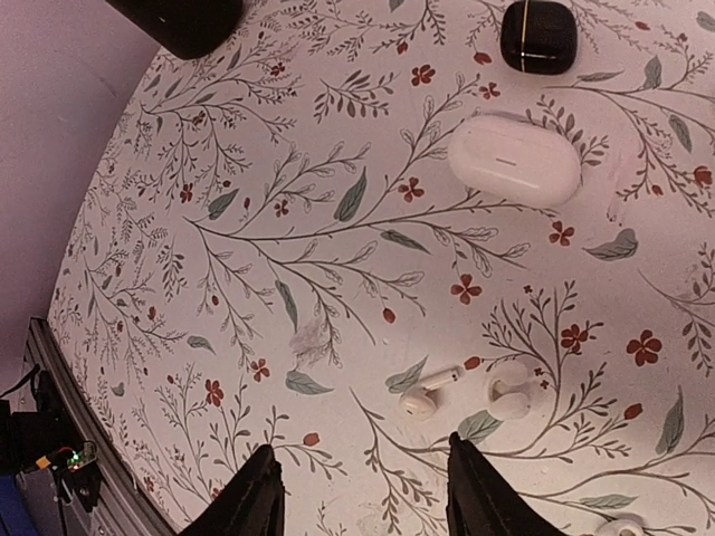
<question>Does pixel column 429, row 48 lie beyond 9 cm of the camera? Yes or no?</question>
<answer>Yes</answer>
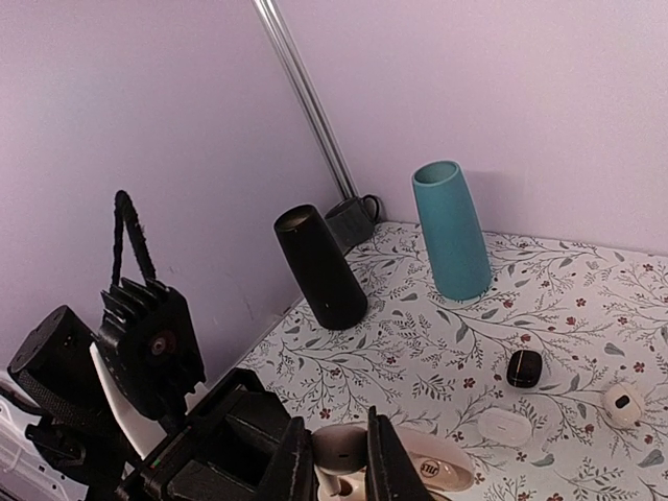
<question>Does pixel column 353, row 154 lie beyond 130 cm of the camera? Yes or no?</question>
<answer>No</answer>
